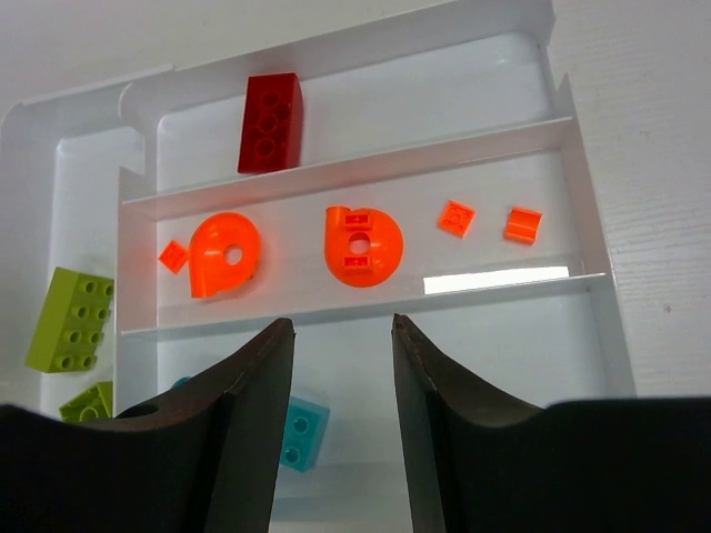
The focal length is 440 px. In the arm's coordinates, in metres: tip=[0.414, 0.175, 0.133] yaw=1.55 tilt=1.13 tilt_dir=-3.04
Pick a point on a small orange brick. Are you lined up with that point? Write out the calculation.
Small orange brick: at (458, 217)
Spot straight below the gripper: (394, 346)
Error right in the image ≈ 0.041 m
Error up in the image ≈ 0.071 m
Image right, in the arm's axes = (cos(yaw), sin(yaw)) = (cos(1.55), sin(1.55)) = (0.021, 1.000)
Image up, in the arm's axes = (-sin(yaw), cos(yaw)) = (-1.000, 0.021)
Move = error right × image right + error up × image up = 0.041 × (0.021, 1.000) + 0.071 × (-1.000, 0.021) = (-0.070, 0.042) m
Goal = tip + move = (0.414, 0.175) + (-0.070, 0.042) = (0.344, 0.217) m
Distance to move = √((-0.070)² + 0.042²) = 0.082 m
Lined up (within 0.02 m)? 0.082 ≥ 0.02, so no
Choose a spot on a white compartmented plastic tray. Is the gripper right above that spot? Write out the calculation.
White compartmented plastic tray: at (433, 104)
Spot straight below the gripper: (394, 346)
Error right in the image ≈ 0.030 m
Error up in the image ≈ 0.144 m
Image right, in the arm's axes = (cos(yaw), sin(yaw)) = (cos(1.55), sin(1.55)) = (0.021, 1.000)
Image up, in the arm's axes = (-sin(yaw), cos(yaw)) = (-1.000, 0.021)
Move = error right × image right + error up × image up = 0.030 × (0.021, 1.000) + 0.144 × (-1.000, 0.021) = (-0.143, 0.033) m
Goal = tip + move = (0.414, 0.175) + (-0.143, 0.033) = (0.271, 0.208) m
Distance to move = √((-0.143)² + 0.033²) = 0.147 m
Lined up (within 0.02 m)? 0.147 ≥ 0.02, so no
